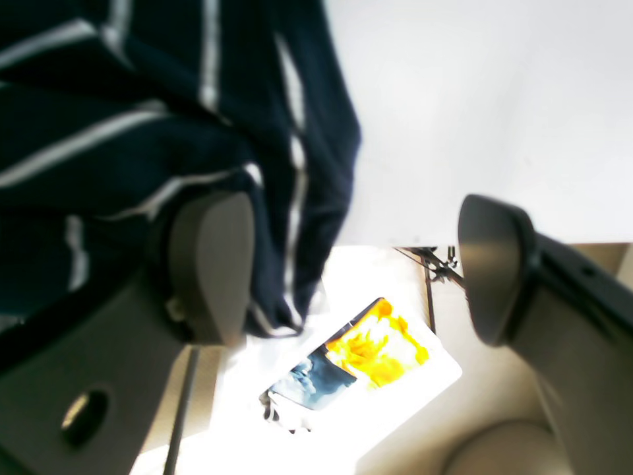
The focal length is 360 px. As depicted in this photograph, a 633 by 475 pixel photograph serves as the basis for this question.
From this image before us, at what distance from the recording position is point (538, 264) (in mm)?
71

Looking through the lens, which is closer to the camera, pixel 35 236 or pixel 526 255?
pixel 526 255

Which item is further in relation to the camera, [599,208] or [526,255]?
[599,208]

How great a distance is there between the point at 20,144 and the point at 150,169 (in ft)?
0.142

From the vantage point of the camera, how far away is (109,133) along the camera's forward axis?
0.411ft

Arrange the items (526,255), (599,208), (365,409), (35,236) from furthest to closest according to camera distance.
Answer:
(365,409) → (599,208) → (35,236) → (526,255)

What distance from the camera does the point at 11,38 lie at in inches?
4.52

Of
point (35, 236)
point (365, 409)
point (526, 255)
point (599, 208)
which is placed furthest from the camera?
point (365, 409)

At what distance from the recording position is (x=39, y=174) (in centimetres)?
12.6

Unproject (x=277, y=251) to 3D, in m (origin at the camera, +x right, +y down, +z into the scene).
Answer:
(-0.014, 0.005, 0.138)

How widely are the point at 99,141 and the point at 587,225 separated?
0.226 meters

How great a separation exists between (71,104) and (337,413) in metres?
1.035

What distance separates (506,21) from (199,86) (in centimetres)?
12.1

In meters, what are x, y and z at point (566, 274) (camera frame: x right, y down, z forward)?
(0.049, 0.007, 0.066)

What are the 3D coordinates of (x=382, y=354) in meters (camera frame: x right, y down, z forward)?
(0.177, 0.309, 0.941)

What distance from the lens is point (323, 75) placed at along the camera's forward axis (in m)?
0.133

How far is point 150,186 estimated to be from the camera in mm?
118

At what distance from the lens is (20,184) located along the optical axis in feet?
0.414

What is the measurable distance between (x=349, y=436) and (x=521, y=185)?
3.440ft

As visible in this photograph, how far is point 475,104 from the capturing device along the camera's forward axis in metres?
0.147

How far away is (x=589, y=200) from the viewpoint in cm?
17.6

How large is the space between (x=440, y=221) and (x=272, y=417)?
0.944 m
